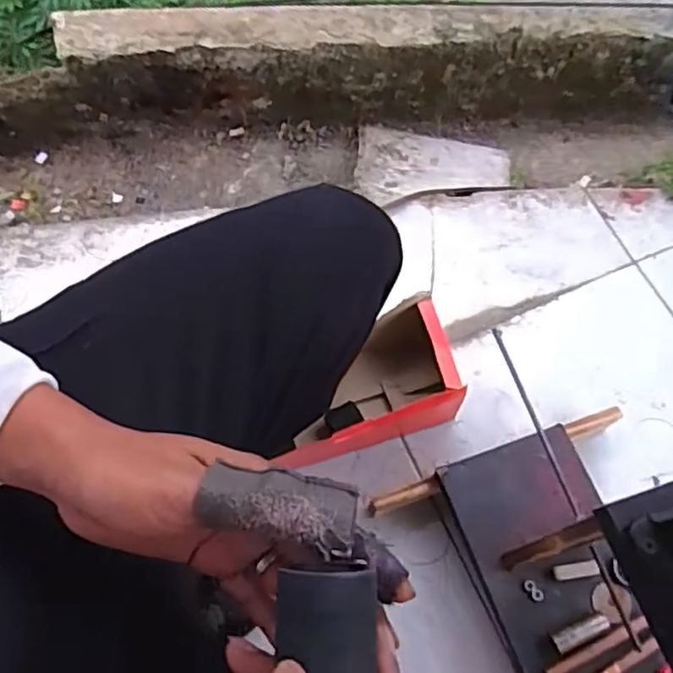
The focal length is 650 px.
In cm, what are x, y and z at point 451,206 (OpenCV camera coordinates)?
(16.0, -18.2, 90.5)

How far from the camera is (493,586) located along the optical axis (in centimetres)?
64.8

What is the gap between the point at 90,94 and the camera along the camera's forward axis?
913 millimetres

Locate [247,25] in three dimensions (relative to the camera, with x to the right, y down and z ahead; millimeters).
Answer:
(-120, -420, 874)

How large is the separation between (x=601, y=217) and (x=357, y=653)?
795 millimetres

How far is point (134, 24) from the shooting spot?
87.1 cm

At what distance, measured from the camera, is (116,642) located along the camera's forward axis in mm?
469

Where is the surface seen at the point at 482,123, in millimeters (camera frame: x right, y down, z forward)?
(229, -335, 1017)

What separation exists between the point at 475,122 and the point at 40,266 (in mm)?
675

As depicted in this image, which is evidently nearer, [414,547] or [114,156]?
[414,547]

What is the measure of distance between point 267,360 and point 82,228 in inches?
19.66

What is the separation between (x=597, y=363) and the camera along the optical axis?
0.822 m

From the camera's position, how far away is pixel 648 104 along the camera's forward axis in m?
1.011

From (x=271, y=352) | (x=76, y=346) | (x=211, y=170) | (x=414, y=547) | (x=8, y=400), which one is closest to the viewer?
(x=8, y=400)

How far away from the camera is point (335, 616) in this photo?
0.866ft

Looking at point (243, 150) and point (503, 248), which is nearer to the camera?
point (503, 248)

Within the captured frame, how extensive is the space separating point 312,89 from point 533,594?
2.356 ft

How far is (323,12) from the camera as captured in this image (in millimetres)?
902

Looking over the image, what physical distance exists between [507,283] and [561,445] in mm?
247

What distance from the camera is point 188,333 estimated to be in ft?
1.661

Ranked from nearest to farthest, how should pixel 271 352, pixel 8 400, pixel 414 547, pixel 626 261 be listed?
pixel 8 400, pixel 271 352, pixel 414 547, pixel 626 261

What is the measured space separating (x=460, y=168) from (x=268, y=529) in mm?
775

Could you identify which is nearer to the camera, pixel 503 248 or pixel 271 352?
pixel 271 352
